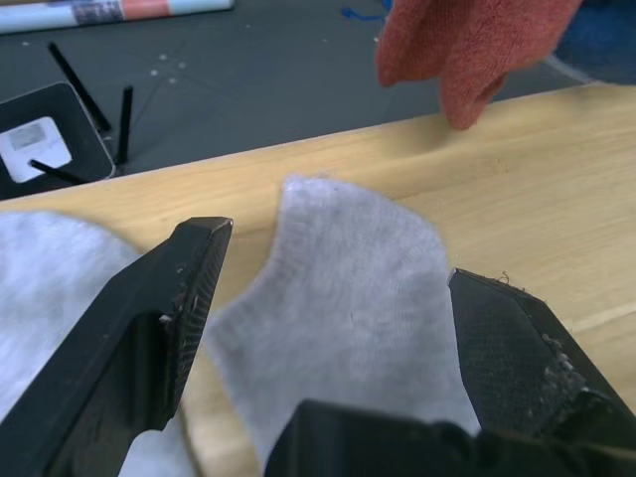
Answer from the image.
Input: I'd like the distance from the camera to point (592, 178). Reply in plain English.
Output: Relative to the camera, point (592, 178) sits at a depth of 14.7 centimeters.
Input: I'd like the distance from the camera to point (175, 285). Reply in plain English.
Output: Relative to the camera, point (175, 285) sits at a depth of 6.8 centimeters.
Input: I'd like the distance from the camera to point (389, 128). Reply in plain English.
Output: Relative to the camera, point (389, 128) sits at a depth of 15.6 centimeters.
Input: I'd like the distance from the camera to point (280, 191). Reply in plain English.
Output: Relative to the camera, point (280, 191) sits at a depth of 14.7 centimeters.
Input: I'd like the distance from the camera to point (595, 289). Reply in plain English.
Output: Relative to the camera, point (595, 289) sits at a depth of 13.4 centimeters.
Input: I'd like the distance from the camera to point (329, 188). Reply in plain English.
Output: Relative to the camera, point (329, 188) sits at a depth of 13.8 centimeters.
